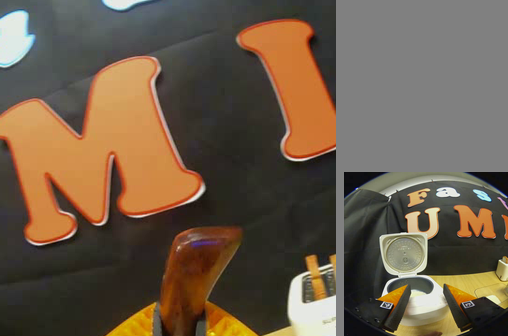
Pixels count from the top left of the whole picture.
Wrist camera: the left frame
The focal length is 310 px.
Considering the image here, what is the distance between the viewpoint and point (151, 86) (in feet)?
1.781

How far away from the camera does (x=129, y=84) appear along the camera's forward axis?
0.548 metres

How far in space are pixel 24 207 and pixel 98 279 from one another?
0.221 m

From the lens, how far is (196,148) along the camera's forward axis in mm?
529

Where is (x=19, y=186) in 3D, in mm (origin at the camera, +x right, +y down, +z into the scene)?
(-305, 43, 560)

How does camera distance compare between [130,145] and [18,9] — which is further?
[18,9]

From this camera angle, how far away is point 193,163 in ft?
1.733

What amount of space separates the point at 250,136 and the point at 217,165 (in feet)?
0.278

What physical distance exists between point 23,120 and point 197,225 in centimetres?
42.3

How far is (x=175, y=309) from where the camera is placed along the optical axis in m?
0.103

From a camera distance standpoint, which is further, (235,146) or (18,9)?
(18,9)

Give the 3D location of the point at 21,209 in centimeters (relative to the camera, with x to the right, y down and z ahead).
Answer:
(-30.1, 9.5, 55.7)

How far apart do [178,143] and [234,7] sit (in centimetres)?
36.4

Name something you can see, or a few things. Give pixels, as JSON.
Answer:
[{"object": "wooden spoon", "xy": [191, 285]}]

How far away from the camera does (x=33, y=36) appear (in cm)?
62.4

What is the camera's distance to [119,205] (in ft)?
1.759

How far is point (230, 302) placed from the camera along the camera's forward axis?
526 millimetres
